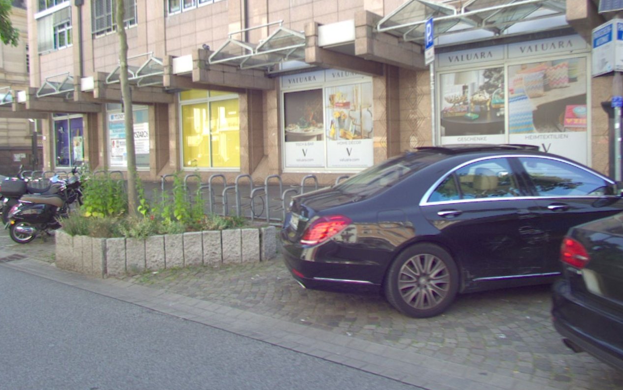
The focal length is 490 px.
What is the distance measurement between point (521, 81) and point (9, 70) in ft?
118

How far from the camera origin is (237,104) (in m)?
18.3

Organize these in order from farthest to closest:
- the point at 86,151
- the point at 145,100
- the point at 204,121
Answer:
the point at 86,151
the point at 204,121
the point at 145,100

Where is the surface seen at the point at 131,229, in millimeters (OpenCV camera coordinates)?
(-2513, 463, 6809)

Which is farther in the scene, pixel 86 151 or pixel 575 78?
pixel 86 151

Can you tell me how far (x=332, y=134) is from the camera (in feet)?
49.5

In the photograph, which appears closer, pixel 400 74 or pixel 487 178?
pixel 487 178

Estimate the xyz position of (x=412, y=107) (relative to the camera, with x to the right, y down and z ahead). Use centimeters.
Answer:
(287, -242, 1401)

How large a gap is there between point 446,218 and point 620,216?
160 cm

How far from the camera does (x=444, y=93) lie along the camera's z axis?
1293cm

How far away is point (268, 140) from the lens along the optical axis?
17.4 meters

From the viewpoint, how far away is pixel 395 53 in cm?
1131

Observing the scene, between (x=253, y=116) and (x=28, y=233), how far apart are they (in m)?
9.33

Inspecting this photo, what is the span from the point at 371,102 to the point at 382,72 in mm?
938

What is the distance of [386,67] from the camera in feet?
44.9

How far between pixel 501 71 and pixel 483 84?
0.49 metres

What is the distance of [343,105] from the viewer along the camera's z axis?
48.3ft

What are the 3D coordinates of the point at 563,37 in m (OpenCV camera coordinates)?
(5.69, -3.46, 11.15)

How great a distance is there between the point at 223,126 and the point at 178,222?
12388 millimetres

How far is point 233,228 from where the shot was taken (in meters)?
6.91

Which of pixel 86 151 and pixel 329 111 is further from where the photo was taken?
pixel 86 151

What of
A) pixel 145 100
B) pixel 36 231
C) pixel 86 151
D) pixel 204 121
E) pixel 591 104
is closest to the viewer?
pixel 36 231

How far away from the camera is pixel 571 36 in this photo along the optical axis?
11081 millimetres
